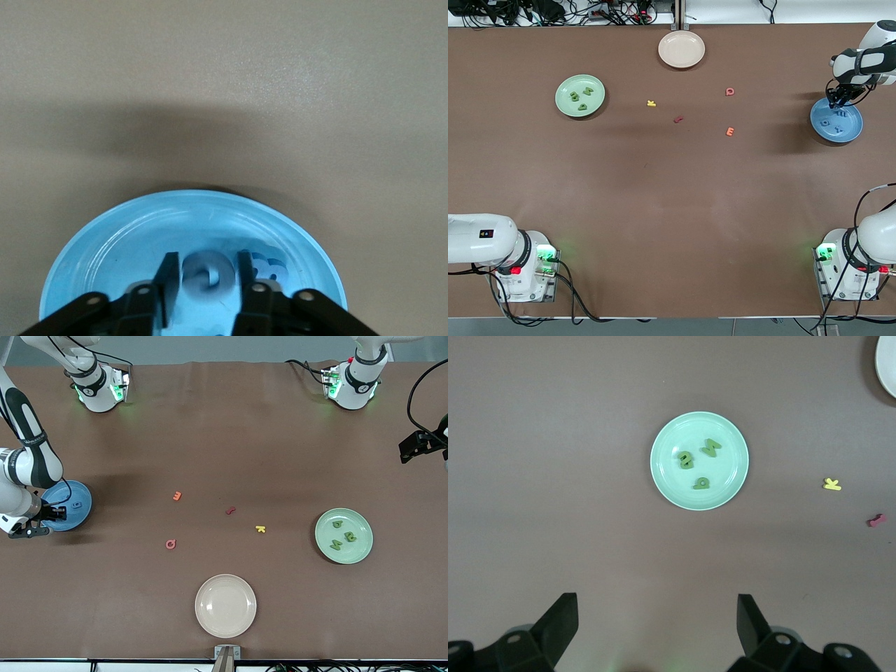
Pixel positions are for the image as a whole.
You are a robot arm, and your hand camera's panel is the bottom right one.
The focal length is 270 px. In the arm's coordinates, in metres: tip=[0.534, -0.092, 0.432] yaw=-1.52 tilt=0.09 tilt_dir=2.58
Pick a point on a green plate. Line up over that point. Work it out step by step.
Green plate: pixel (661, 476)
Where the gripper would land: (679, 505)
Gap right in the image ≈ -0.037 m
Gap up in the image ≈ 0.060 m
Image right, in the arm's axes = (cos(yaw), sin(yaw)) = (cos(-1.52), sin(-1.52)) = (0.051, -0.999)
Image up, in the arm's axes = (-sin(yaw), cos(yaw)) = (0.999, 0.051)
Move = gap right · image right + gap up · image up = -0.037 · (0.051, -0.999) + 0.060 · (0.999, 0.051) = (0.058, 0.040) m
Goal = tip + move = (0.534, -0.092) + (0.058, 0.040) = (0.592, -0.052) m
Distance to move = √(0.058² + 0.040²) = 0.070 m
Lined up before moving (within 0.02 m)? 0.070 ≥ 0.02, so no
